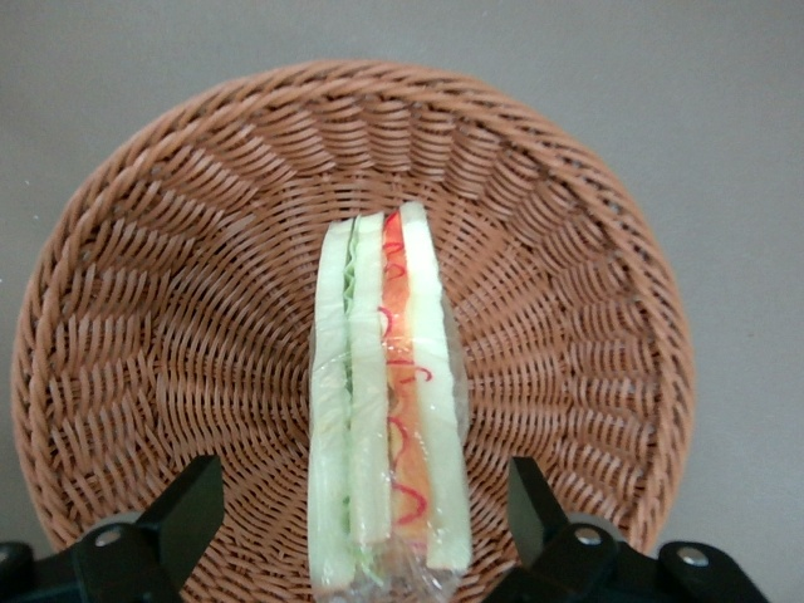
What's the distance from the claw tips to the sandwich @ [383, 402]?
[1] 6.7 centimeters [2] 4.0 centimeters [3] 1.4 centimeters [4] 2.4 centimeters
[4]
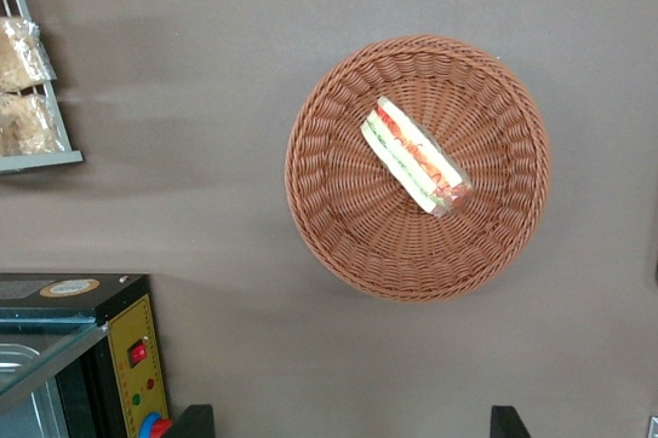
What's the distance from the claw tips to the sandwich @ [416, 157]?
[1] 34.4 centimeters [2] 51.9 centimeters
[1]
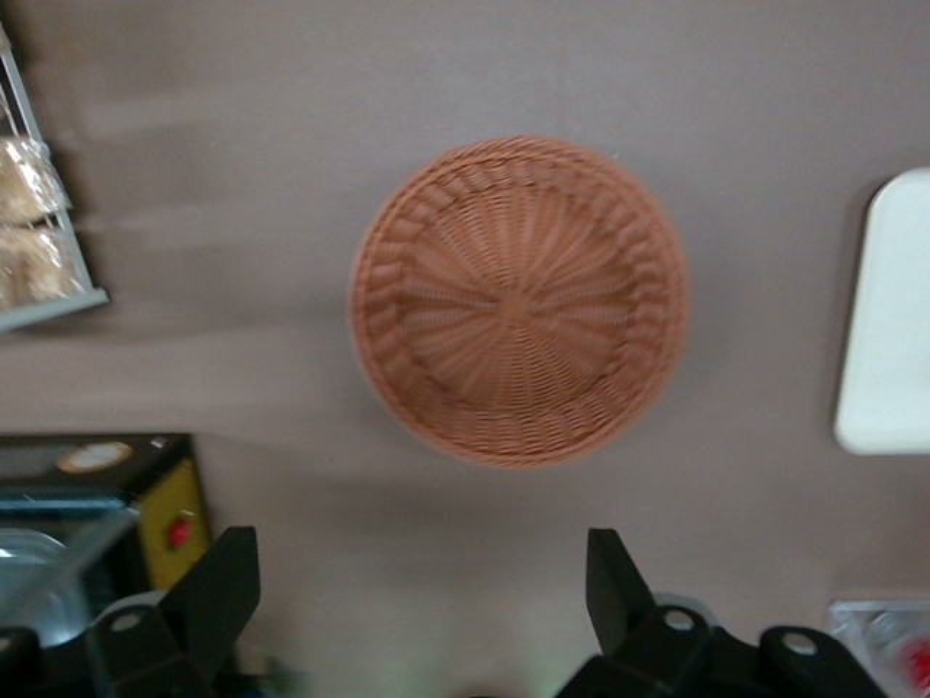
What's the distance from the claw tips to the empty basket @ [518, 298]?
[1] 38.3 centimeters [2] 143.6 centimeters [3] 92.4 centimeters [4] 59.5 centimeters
[1]
